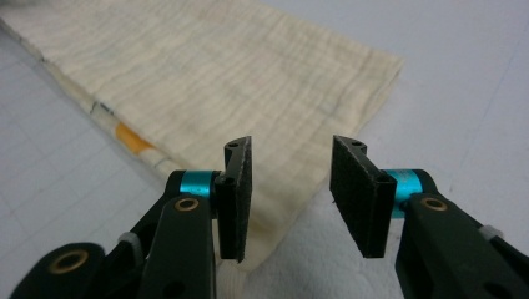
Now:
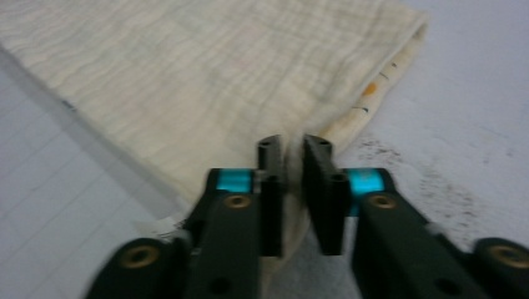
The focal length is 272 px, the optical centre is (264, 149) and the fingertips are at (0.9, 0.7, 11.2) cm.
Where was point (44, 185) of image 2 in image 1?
[52, 186]
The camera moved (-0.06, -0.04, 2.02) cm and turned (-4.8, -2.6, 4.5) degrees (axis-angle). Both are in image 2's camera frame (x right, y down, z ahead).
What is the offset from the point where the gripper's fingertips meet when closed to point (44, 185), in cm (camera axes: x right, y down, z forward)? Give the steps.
Same point in image 1: (52, 186)
Lens distortion: small
Without the rotation = (52, 186) rotated by (4.8, 2.6, -4.5) degrees = (76, 177)
Shift in x = 76 − 44 = 32 px
Pixels from centre = 76 − 264 = -188 px
Depth = (focal length × move right − pixels from centre × move ahead) / shift = (272 × (-0.06) − (-188) × 2.02) / 32 = (-16.32 − (-379.76)) / 32 = 363.44 / 32 = 11.4 cm
Right of the camera = (x − centre x) × depth / focal length = (44 − 264) × 11.4 / 272 = -9.2 cm
Down from the camera = (y − centre y) × depth / focal length = (185 − 149) × 11.4 / 272 = 1.5 cm
From the fingertips = (right, down, depth) − fingertips = (-9.2, 1.5, 11.4) − (0.9, 0.7, 11.2) = (-10.1, 0.8, 0.2) cm
Between the fingers? no
